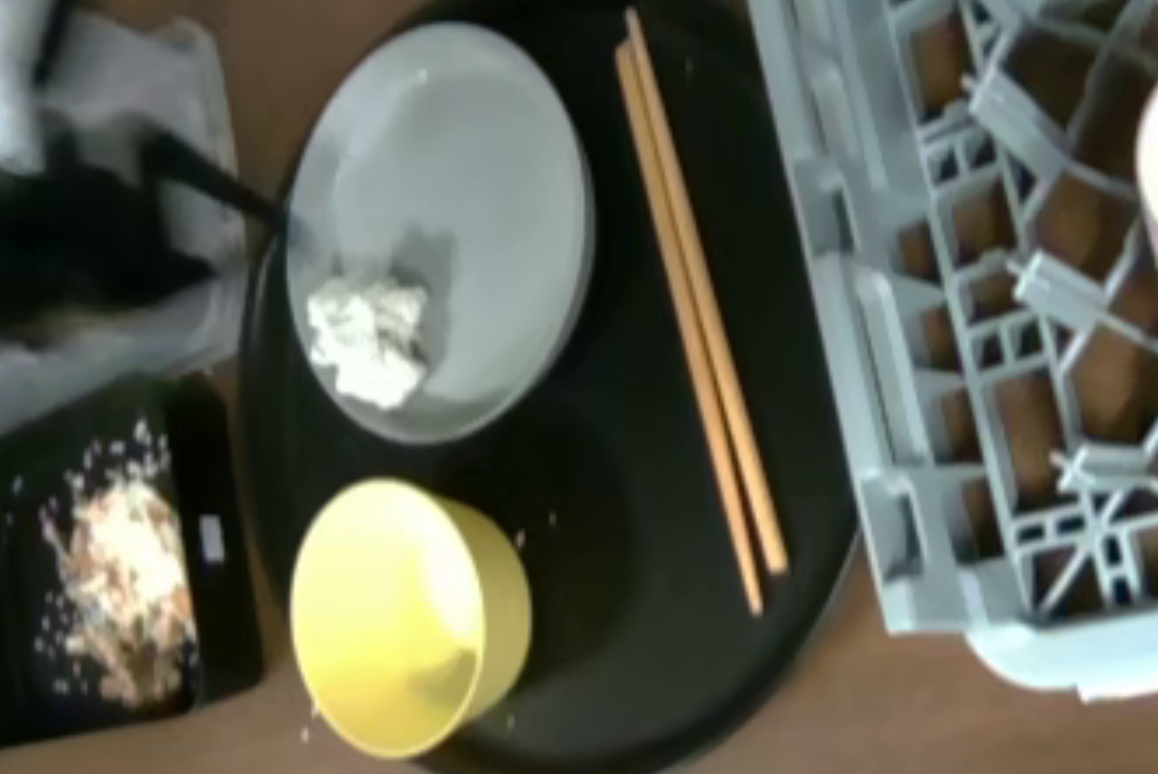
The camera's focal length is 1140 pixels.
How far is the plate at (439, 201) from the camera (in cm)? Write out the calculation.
True span ~ 18.6 cm
Edges: (439, 26), (439, 439)
Span in pixels = 439 - 26 = 413 px
Distance = focal length * true span / span in pixels = 1140 * 18.6 / 413 = 51.3 cm
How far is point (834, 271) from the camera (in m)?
0.325
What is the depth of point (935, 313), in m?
0.401
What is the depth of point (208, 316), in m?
0.608
